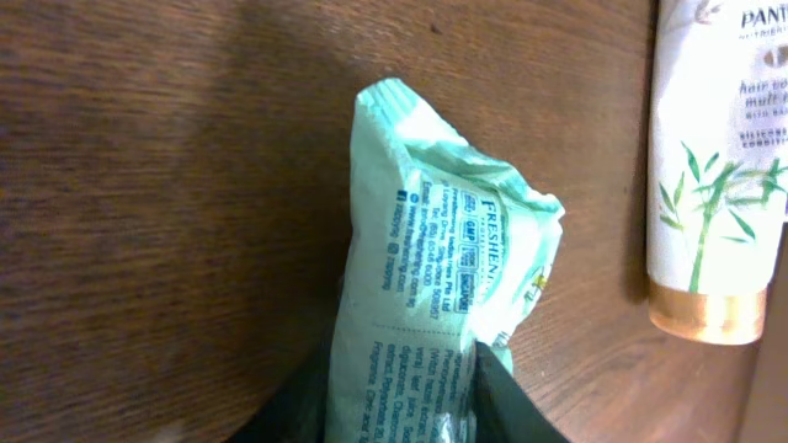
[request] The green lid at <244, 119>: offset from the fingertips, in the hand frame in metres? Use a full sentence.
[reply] I can't answer that: there isn't a green lid in the photo.
[request] Give the pixel coordinates of the pale green wipes packet.
[reply] <443, 246>
